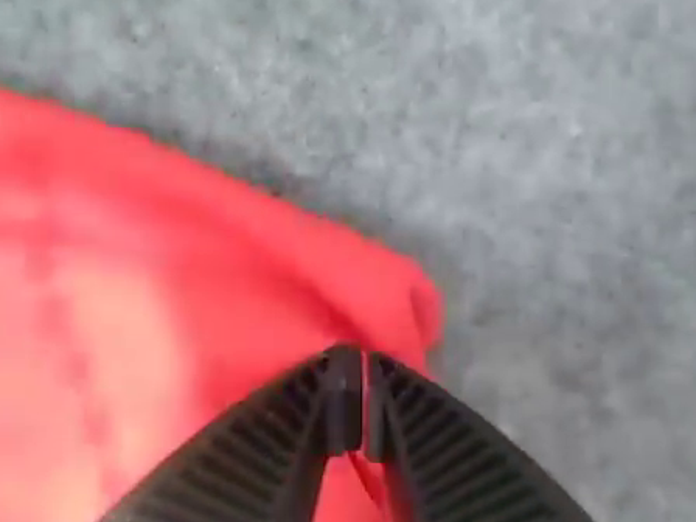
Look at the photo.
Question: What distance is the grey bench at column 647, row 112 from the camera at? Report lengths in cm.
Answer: Roughly 17.9 centimeters.

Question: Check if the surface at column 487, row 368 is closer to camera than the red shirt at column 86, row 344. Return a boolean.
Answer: False

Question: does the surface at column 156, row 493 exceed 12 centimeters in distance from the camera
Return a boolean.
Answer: False

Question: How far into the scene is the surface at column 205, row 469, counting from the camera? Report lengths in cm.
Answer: Roughly 9.9 centimeters.

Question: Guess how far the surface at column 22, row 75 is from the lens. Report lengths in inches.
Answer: Roughly 6.5 inches.

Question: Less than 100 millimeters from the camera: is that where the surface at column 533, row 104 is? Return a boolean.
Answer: False

